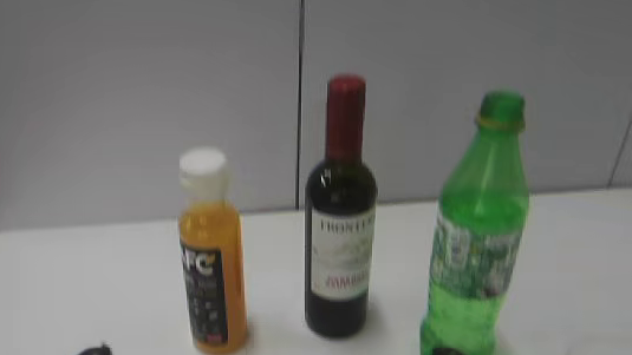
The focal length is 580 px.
If this photo were flipped top-to-bottom, would the orange juice bottle at pixel x=210, y=223 be to the right or left of the wine bottle at pixel x=341, y=189?
Answer: left
Cutting the print down the middle and keeping only the left piece, would you still have most of the orange juice bottle at pixel x=210, y=223?
Answer: yes
